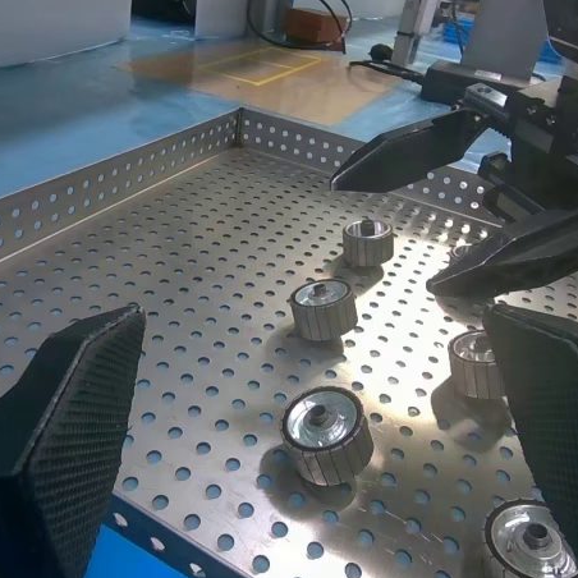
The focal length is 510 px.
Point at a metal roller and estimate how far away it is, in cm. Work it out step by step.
Pixel: (326, 432)
Opposite edges: (311, 390), (342, 482)
Apparent span = √((342 − 311)² + (482 − 390)²) = 97 px
Actual span ≈ 3.8 cm
Depth = focal length × actual span ÷ apparent span = 510 × 3.8 ÷ 97 = 20.0 cm
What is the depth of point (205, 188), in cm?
43.6
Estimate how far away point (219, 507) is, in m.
0.19
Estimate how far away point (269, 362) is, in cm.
26.3
